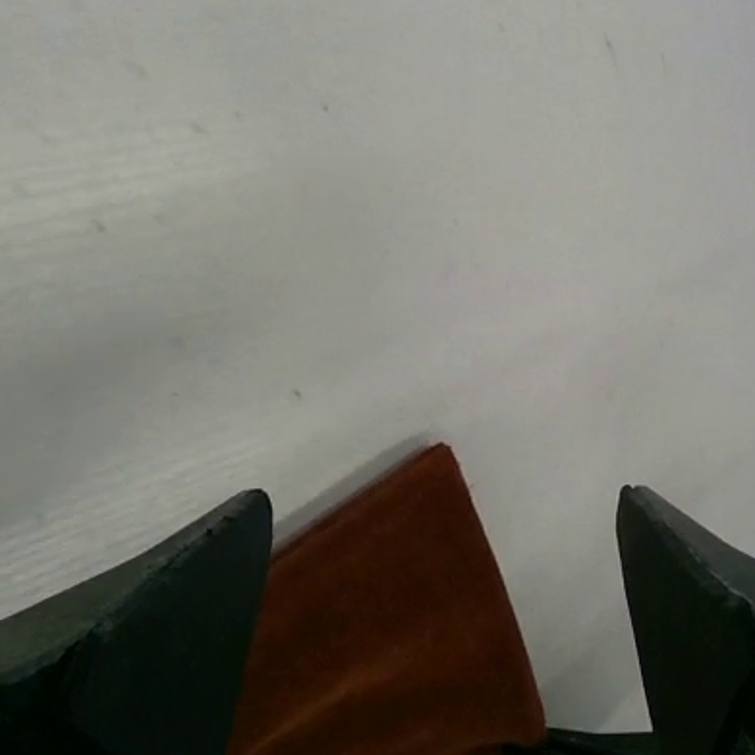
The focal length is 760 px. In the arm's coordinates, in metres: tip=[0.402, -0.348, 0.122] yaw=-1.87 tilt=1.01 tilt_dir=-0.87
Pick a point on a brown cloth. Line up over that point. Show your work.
Brown cloth: at (387, 678)
Where the gripper would land: (229, 439)
Error right in the picture ≈ 0.047 m
Error up in the picture ≈ -0.083 m
Picture right, in the arm's axes = (cos(yaw), sin(yaw)) = (cos(-1.87), sin(-1.87)) = (-0.295, -0.956)
Picture up, in the arm's axes = (-sin(yaw), cos(yaw)) = (0.956, -0.295)
Move = error right × picture right + error up × picture up = 0.047 × (-0.295, -0.956) + (-0.083) × (0.956, -0.295) = (-0.093, -0.020) m
Goal = tip + move = (0.402, -0.348) + (-0.093, -0.020) = (0.309, -0.368) m
Length of the move = √((-0.093)² + (-0.020)²) = 0.095 m
Lined up before moving (within 0.02 m)? 0.095 ≥ 0.02, so no
